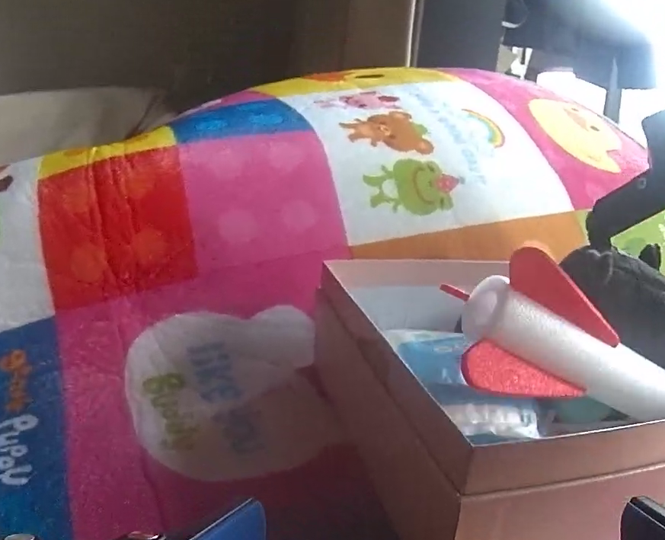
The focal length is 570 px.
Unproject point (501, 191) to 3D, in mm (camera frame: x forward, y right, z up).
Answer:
(424, 128, 63)

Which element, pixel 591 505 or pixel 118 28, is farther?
pixel 118 28

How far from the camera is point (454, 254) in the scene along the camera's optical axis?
395 mm

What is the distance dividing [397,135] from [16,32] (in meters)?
0.95

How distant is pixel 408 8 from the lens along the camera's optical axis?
0.71 m

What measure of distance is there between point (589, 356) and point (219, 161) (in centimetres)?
26.1

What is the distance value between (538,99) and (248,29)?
75.0cm

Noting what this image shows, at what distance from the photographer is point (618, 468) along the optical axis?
0.16 metres

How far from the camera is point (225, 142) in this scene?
37.8 centimetres

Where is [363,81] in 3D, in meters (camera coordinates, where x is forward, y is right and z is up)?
(0.536, 0.025, 0.185)

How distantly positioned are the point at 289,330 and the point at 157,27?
3.060ft

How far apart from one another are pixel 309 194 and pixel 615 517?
10.83 inches

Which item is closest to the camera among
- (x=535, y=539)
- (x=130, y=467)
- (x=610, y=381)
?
(x=535, y=539)

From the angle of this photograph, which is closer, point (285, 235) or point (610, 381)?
point (610, 381)

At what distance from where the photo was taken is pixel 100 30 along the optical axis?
1005 mm

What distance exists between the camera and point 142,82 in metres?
1.05

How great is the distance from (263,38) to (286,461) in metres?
1.00

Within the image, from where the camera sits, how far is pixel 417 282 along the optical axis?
1.099 feet

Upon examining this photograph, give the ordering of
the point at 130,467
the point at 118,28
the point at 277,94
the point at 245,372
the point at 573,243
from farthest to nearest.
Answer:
the point at 118,28
the point at 277,94
the point at 573,243
the point at 245,372
the point at 130,467

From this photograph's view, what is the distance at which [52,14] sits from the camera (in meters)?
0.96

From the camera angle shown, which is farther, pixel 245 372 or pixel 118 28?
pixel 118 28

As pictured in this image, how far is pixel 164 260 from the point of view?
346mm

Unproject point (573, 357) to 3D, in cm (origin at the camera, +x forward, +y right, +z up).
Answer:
(20.5, 9.3, -3.3)
